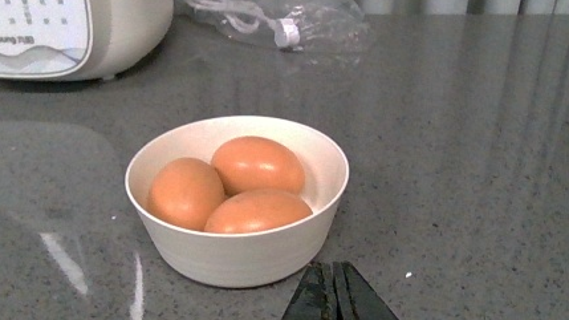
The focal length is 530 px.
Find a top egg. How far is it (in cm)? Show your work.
Position in the image: (248, 163)
Opposite edges: (212, 165), (301, 164)
Apparent span = sqrt((301 - 212)^2 + (165 - 164)^2) = 89 px
Actual span ≈ 5.1 cm
Depth = focal length * actual span / apparent span = 530 * 5.1 / 89 = 30.4 cm
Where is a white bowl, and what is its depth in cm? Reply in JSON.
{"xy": [242, 260], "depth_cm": 24.8}
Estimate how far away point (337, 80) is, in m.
0.508
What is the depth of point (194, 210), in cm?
27.0
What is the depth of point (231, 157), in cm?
30.4
